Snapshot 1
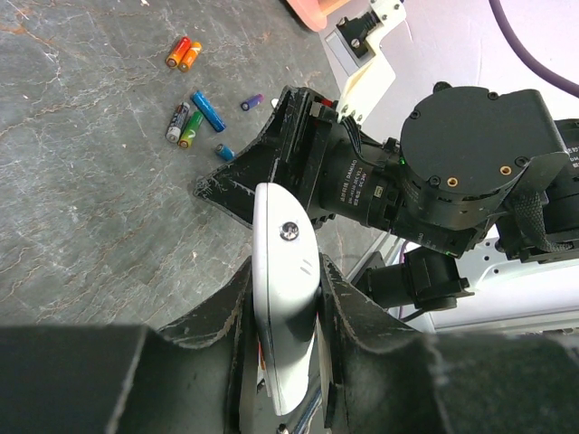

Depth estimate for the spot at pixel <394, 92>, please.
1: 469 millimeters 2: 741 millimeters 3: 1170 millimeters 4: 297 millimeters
2: 741 millimeters
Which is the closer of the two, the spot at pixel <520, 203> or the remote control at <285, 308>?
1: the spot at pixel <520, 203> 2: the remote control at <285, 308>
2: the remote control at <285, 308>
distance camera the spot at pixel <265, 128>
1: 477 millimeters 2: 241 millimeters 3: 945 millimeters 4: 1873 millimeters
2: 241 millimeters
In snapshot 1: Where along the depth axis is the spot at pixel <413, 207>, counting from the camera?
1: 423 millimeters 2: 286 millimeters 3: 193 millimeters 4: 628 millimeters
3: 193 millimeters
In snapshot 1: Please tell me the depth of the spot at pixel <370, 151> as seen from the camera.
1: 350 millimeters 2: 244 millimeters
2: 244 millimeters
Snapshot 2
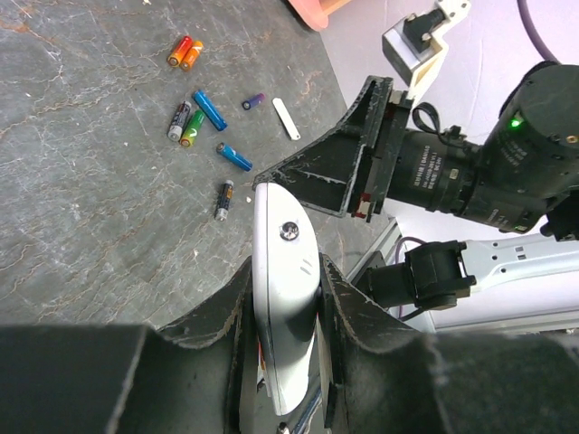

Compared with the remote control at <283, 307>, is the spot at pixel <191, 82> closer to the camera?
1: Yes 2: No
2: No
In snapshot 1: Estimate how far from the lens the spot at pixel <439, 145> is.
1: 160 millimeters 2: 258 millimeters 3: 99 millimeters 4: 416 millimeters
1: 160 millimeters
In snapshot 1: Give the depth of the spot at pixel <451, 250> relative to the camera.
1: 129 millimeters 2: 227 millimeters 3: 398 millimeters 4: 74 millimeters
2: 227 millimeters
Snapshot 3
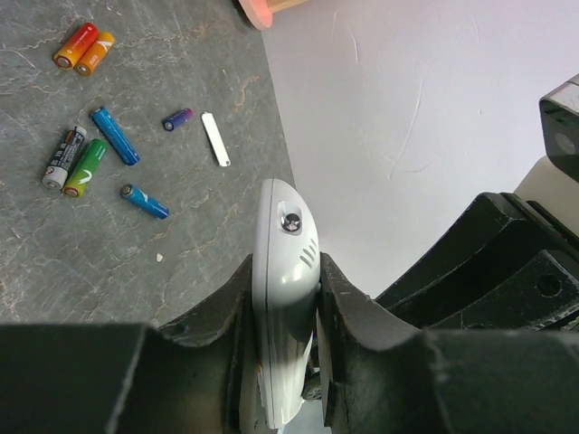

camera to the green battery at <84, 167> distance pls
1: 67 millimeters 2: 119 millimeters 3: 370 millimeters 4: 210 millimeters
4: 210 millimeters
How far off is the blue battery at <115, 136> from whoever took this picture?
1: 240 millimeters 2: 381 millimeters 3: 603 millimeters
1: 240 millimeters
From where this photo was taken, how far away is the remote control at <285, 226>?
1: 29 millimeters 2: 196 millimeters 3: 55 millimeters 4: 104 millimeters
4: 104 millimeters
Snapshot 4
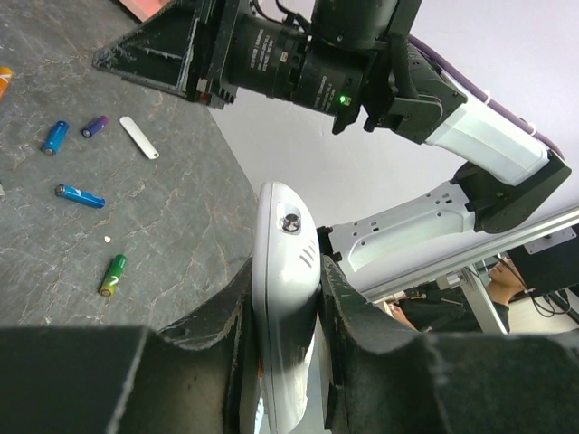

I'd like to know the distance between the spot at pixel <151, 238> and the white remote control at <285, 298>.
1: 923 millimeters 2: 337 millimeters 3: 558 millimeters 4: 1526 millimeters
2: 337 millimeters
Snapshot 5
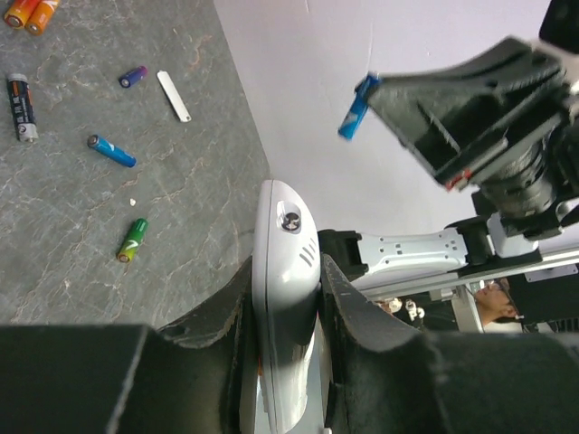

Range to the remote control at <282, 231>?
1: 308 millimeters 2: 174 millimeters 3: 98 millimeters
3: 98 millimeters
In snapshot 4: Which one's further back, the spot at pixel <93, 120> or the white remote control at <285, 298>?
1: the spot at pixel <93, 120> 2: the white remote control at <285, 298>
1: the spot at pixel <93, 120>
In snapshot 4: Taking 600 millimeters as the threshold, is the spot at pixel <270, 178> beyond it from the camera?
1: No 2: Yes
2: Yes
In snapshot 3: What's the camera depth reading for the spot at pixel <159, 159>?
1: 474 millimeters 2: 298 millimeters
2: 298 millimeters
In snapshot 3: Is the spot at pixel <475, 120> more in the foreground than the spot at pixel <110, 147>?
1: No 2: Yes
1: No
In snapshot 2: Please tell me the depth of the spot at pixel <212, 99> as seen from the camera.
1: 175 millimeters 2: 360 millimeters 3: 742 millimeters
2: 360 millimeters
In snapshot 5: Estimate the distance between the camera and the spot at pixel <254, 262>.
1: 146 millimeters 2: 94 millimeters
2: 94 millimeters
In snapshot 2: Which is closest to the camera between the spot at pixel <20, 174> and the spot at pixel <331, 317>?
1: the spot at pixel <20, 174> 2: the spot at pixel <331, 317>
2: the spot at pixel <331, 317>
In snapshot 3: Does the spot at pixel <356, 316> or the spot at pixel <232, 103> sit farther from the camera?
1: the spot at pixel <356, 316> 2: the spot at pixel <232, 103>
2: the spot at pixel <232, 103>
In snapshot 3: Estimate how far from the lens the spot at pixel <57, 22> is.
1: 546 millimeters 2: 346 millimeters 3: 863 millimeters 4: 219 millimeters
4: 219 millimeters
